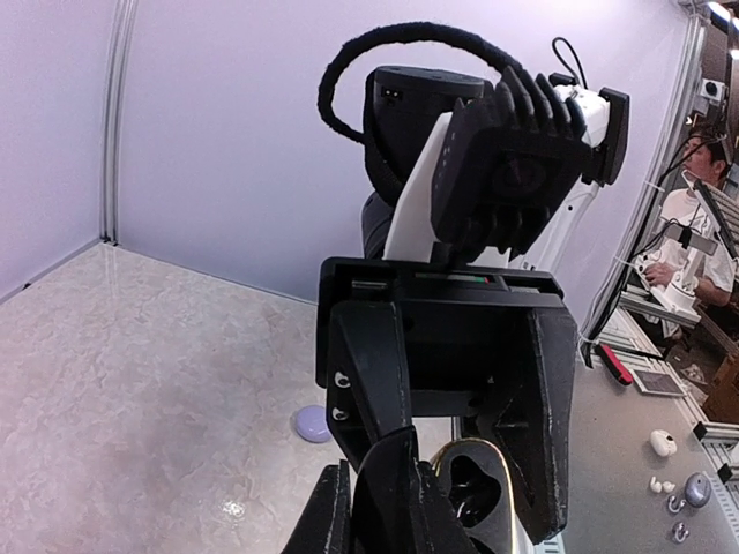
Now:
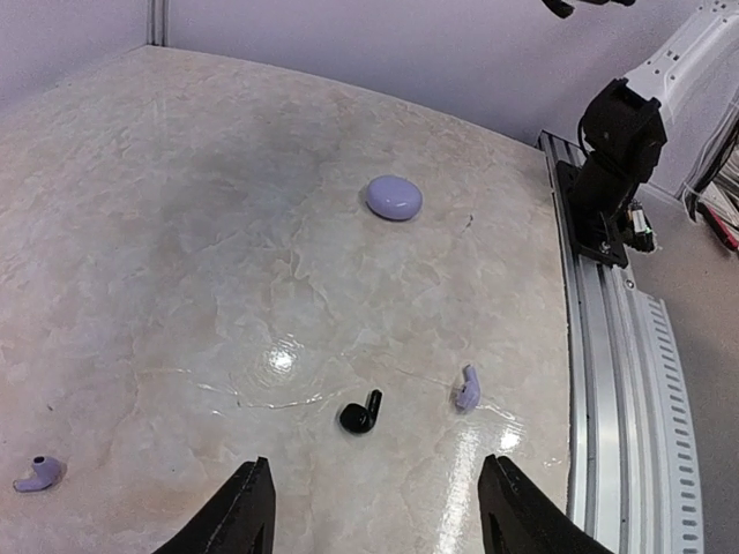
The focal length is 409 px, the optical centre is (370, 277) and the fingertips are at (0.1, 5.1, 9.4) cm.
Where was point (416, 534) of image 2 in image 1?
out of view
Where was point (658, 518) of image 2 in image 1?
out of view
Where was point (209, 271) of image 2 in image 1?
[190, 496]
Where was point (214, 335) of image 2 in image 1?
[201, 543]
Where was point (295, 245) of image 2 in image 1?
[247, 471]
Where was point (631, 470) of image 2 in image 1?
out of view
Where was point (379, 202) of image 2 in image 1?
[305, 431]
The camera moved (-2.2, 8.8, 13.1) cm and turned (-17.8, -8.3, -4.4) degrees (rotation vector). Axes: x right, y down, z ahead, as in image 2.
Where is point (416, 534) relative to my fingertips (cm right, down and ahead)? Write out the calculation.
Match in image 1: out of view, so can't triangulate
Depth by eye: about 17.6 cm
Right of the camera: about 2.3 cm
Down from the camera: about 12.9 cm
Offset = (right, down, depth) - fingertips = (2.3, 12.9, 17.6) - (0.1, 5.1, 9.4) = (2.2, 7.8, 8.2) cm
Between the fingers? no
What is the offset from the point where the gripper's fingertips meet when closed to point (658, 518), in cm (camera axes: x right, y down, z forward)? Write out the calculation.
Match in image 1: out of view, so can't triangulate
Depth by eye: about 19.1 cm
Right of the camera: about 19.2 cm
Down from the camera: about 16.1 cm
Offset = (right, down, depth) - fingertips = (19.2, 16.1, 19.1) - (0.1, 5.1, 9.4) = (19.1, 11.0, 9.7) cm
Between the fingers? no
